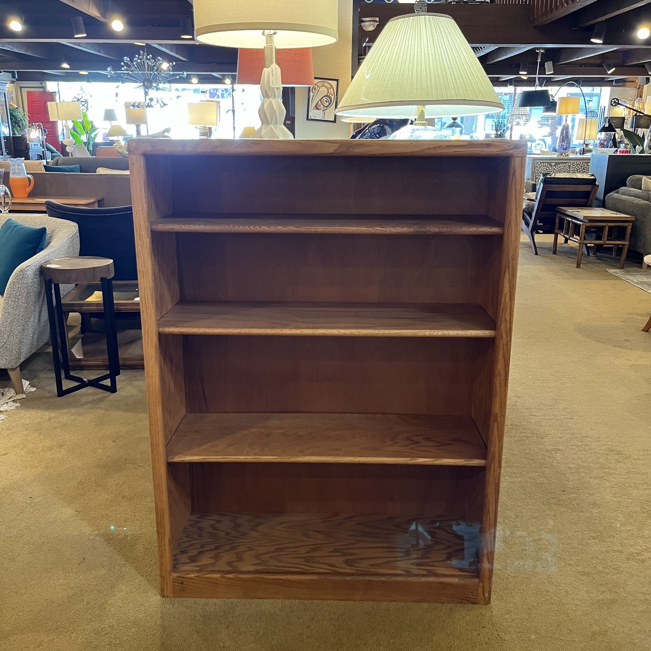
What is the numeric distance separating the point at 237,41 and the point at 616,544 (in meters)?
2.03

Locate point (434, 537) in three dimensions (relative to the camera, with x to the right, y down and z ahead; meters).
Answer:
(0.36, 0.70, 2.04)

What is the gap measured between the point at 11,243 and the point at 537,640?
3184 mm

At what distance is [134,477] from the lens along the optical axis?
253cm

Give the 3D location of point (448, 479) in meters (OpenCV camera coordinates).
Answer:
(0.42, 0.53, 2.13)

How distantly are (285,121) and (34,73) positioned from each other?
1347 centimetres

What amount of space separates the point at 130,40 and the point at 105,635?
27.8 feet

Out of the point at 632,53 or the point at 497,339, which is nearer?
the point at 497,339

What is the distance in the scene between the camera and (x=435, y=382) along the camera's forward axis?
2033mm

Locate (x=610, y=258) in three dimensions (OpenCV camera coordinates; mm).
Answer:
(3192, -750, 6949)

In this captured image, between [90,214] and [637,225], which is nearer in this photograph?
[90,214]

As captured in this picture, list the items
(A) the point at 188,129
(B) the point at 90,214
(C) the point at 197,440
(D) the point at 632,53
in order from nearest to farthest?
(C) the point at 197,440 → (B) the point at 90,214 → (D) the point at 632,53 → (A) the point at 188,129

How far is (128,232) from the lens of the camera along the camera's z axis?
3783 mm

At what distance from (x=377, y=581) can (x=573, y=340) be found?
292 centimetres

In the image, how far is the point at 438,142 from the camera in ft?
4.90

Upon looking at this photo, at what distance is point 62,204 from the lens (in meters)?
4.07

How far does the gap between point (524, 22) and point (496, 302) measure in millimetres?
7593

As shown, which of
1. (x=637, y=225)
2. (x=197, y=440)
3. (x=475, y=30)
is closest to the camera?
(x=197, y=440)

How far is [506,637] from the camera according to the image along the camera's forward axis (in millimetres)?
1738

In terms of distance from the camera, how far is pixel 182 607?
185cm

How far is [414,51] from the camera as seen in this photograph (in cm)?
162

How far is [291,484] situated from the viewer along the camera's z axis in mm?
2180

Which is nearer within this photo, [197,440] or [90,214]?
[197,440]
